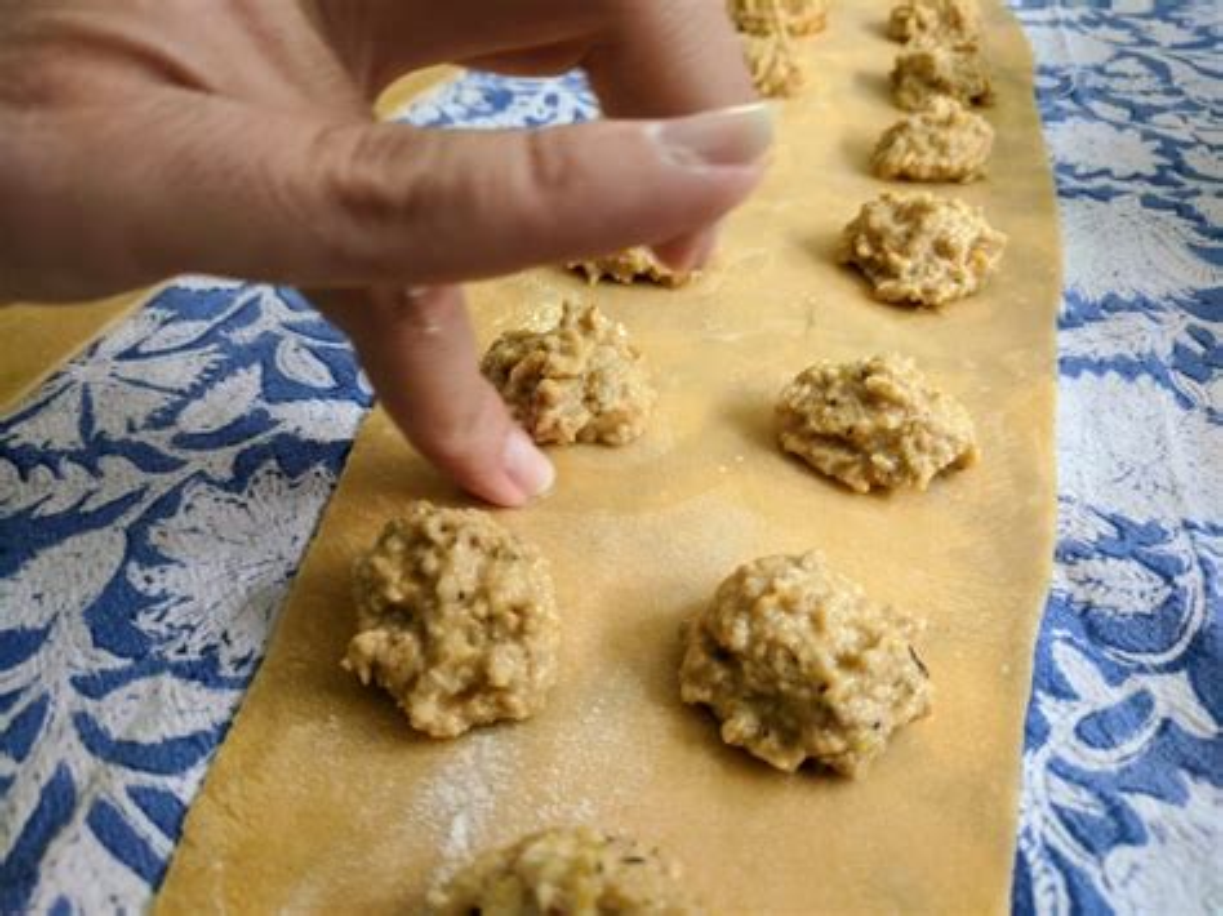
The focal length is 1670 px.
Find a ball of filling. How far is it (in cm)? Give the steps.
Pixel: (803, 667)
Edges: (695, 620), (922, 716)
Size in pixels = √((922 - 695)² + (716 - 620)²) = 246 px
True size ≈ 2.6 cm
Depth = focal length · true size / size in pixels = 1670 · 2.6 / 246 = 17.7 cm
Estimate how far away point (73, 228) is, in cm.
13.4
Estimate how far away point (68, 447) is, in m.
0.21
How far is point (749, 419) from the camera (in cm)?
22.1
